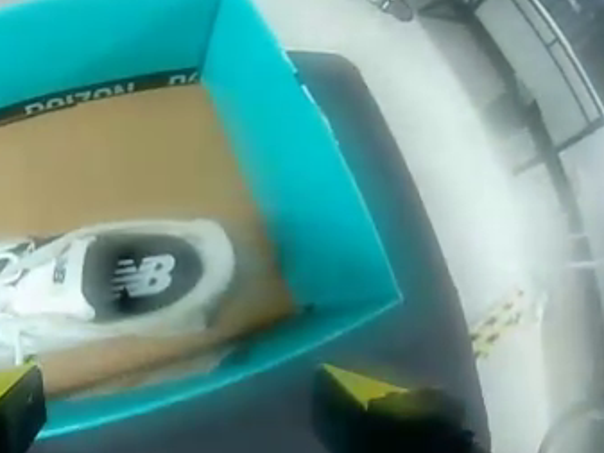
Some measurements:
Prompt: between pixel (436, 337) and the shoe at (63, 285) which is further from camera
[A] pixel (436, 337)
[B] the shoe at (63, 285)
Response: [A]

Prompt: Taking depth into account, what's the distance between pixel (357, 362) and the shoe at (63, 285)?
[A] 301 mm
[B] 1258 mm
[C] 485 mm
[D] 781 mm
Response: [A]

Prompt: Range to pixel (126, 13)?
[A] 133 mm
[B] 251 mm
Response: [B]

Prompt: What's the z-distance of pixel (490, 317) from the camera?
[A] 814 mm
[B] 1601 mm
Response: [B]

